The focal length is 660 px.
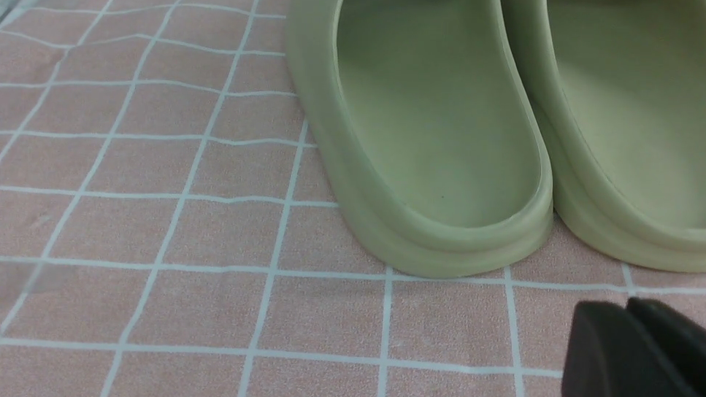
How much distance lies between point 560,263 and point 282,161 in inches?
5.40

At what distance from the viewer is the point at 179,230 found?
29.3cm

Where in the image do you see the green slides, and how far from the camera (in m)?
[527, 93], 0.302 m

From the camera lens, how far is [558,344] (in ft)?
0.81

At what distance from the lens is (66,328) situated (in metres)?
0.26

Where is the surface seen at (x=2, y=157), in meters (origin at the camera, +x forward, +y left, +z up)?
(0.327, 0.171, 0.020)

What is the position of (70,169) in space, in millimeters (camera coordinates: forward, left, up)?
(320, 136, 14)

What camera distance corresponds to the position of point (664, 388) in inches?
3.54

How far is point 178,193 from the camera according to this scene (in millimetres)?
308

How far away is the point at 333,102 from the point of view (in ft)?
0.95

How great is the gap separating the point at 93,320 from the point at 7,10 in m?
0.28

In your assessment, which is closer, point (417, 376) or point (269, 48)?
point (417, 376)

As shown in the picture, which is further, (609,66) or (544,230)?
(609,66)

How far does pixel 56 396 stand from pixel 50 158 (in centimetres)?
13.3

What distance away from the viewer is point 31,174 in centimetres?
31.9

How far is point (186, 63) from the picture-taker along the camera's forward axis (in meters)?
0.38

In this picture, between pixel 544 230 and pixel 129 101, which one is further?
pixel 129 101

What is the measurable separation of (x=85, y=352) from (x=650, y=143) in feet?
0.82
